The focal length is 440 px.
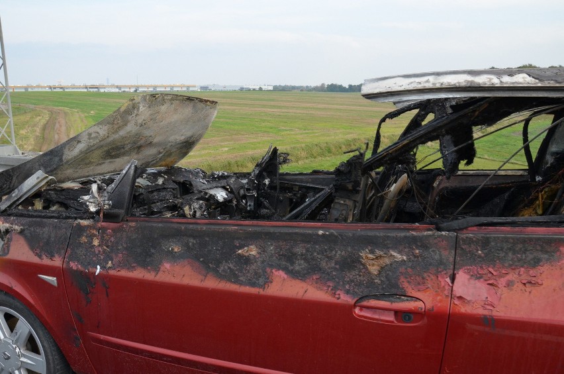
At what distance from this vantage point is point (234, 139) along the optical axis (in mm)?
19797

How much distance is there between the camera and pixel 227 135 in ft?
70.7

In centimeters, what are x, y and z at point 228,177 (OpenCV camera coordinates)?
(-46, -9, 379)

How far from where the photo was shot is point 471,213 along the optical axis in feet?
9.70

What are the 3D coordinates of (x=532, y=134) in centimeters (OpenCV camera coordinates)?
(148, -31, 261)

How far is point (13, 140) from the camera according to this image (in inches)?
507

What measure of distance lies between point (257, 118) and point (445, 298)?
32.0m

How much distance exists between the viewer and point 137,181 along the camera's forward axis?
3176 millimetres

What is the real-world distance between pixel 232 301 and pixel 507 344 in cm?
108

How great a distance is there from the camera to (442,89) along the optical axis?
5.95 ft

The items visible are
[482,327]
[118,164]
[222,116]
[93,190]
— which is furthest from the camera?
[222,116]

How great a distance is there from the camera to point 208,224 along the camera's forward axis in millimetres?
2061

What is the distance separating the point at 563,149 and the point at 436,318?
164 cm

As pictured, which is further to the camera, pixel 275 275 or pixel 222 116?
pixel 222 116

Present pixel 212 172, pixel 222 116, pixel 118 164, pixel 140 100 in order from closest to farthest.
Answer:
1. pixel 140 100
2. pixel 118 164
3. pixel 212 172
4. pixel 222 116

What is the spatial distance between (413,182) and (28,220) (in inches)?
92.6

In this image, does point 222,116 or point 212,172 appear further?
point 222,116

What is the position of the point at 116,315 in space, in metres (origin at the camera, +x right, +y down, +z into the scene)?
(-0.80, 0.62, 2.15)

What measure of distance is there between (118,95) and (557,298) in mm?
79207

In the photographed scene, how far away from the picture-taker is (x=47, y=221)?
2318 mm

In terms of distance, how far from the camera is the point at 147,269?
205 centimetres

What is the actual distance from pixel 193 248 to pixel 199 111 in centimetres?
171

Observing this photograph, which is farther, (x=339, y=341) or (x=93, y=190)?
(x=93, y=190)
